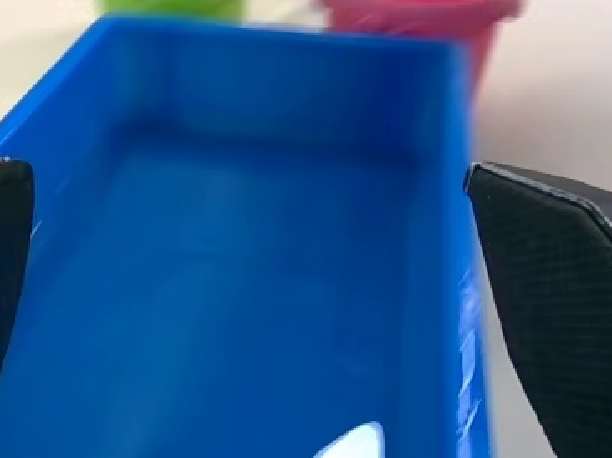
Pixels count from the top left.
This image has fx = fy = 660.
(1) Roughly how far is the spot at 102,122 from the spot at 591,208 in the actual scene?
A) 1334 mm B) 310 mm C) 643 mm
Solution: B
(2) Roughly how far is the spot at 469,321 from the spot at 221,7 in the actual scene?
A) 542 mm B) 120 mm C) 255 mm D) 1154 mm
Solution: C
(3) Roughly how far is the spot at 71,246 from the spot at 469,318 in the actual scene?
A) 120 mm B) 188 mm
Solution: B
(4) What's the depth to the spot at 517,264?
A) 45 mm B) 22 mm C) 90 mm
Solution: C
